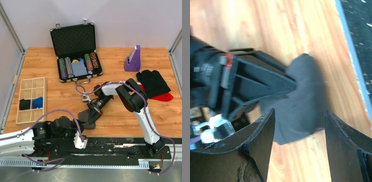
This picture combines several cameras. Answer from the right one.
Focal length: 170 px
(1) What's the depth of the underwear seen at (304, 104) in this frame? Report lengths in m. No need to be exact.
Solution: 0.19
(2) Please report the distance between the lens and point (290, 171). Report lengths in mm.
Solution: 266
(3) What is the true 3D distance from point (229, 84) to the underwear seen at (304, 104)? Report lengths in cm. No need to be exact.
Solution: 10
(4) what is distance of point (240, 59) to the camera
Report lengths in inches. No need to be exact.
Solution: 8
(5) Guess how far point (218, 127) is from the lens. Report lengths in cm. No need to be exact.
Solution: 29
